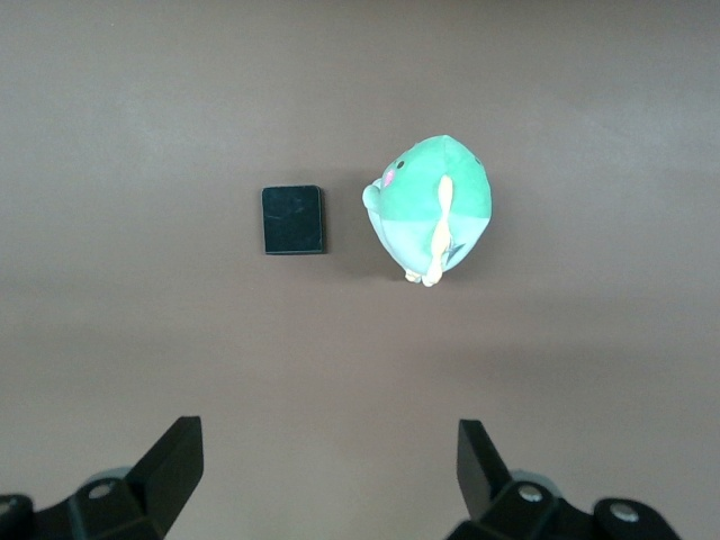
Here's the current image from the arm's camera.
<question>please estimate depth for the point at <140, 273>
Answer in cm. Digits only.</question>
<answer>56.5</answer>
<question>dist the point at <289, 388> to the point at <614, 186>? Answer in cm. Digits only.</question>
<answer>49.2</answer>
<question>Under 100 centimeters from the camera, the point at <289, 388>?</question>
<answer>Yes</answer>
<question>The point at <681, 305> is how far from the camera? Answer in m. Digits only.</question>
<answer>0.560</answer>
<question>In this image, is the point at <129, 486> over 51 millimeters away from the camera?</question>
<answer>Yes</answer>
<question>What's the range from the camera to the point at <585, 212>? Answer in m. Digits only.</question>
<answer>0.543</answer>
